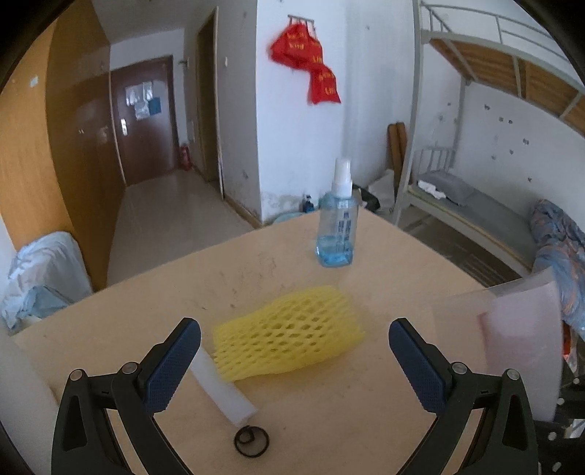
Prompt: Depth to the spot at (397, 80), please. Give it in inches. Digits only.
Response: 58.2

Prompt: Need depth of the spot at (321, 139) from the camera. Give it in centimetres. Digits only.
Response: 146.9

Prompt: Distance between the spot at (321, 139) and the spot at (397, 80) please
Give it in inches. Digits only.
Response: 44.1

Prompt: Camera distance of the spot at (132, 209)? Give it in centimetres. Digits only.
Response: 213.2

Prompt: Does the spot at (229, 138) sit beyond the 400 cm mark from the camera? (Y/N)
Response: N.

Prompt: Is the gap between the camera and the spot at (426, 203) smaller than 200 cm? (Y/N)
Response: Y.

